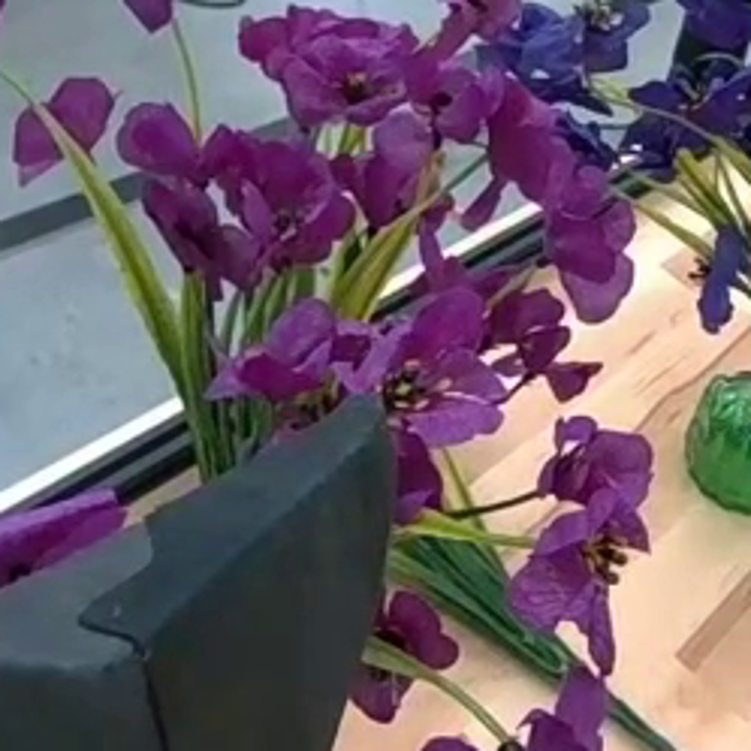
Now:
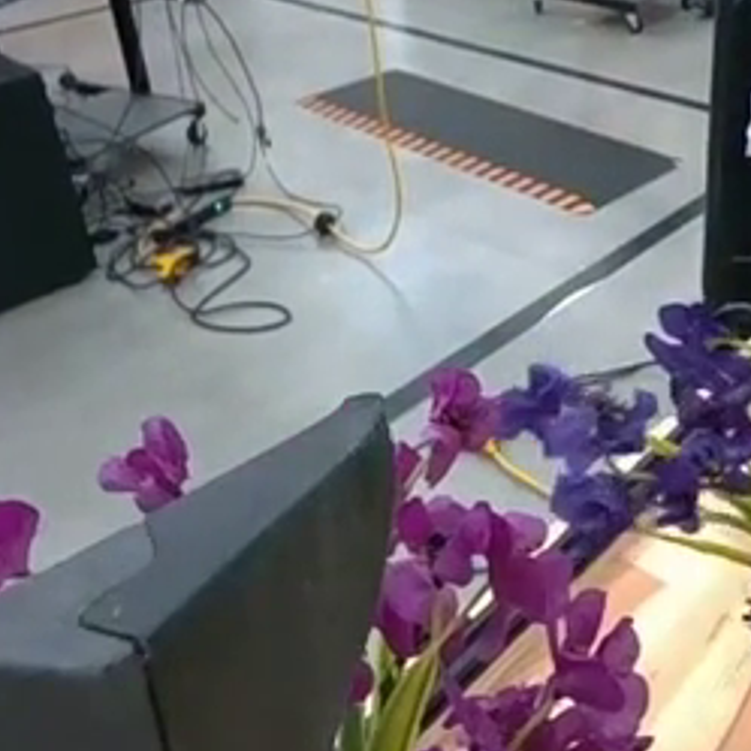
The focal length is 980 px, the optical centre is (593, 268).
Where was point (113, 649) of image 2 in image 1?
on the gripper
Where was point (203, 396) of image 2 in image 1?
[147, 59]
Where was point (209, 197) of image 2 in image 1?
out of view
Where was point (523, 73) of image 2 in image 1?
out of view
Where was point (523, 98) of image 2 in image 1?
out of view
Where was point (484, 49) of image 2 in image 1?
out of view
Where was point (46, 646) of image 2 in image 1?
on the gripper
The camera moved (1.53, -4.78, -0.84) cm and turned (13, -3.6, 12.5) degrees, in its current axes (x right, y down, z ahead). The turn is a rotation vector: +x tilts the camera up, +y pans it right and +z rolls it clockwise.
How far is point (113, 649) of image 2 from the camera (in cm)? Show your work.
Same point in image 1: it moves with the camera, so can't triangulate
Depth ≈ 5.6 cm
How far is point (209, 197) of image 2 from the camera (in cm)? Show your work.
Same point in image 1: out of view, so can't triangulate
Depth ≈ 304.7 cm
